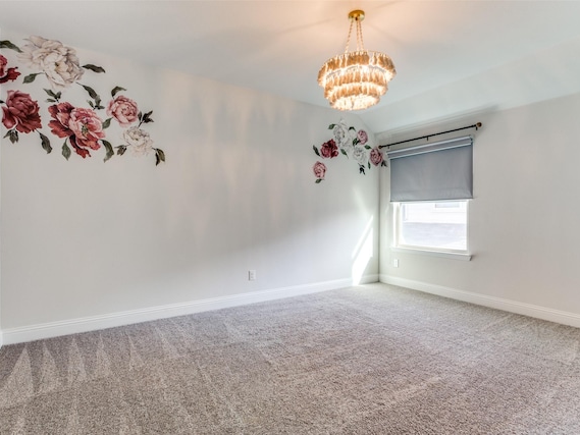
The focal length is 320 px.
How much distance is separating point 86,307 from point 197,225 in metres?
1.25

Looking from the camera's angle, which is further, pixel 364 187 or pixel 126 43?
pixel 364 187

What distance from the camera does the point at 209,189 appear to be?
3.53 m

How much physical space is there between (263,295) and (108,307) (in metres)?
1.64

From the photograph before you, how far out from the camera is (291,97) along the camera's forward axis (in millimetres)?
4043

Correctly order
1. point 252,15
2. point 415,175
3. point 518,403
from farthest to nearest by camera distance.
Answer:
point 415,175 > point 252,15 > point 518,403

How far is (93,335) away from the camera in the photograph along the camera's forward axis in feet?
9.22

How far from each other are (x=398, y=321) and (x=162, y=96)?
10.8 feet

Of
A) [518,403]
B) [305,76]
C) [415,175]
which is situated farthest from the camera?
[415,175]

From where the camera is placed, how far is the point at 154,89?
10.6ft

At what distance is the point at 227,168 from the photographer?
3644 millimetres

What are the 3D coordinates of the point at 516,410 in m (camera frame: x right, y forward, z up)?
(1.26, 1.77, -1.07)

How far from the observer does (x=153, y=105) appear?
3.24 m

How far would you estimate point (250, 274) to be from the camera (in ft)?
12.5

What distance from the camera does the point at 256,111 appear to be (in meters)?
3.85

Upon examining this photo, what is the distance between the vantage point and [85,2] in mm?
2247

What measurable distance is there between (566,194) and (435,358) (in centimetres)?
217

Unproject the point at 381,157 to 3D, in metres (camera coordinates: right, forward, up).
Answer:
(1.42, 4.93, 0.93)

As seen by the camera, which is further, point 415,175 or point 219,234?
point 415,175

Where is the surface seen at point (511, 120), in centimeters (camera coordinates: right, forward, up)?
(243, 351, 107)

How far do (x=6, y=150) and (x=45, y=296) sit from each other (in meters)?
1.26

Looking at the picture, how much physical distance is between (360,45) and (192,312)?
3.07 metres

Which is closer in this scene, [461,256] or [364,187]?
[461,256]
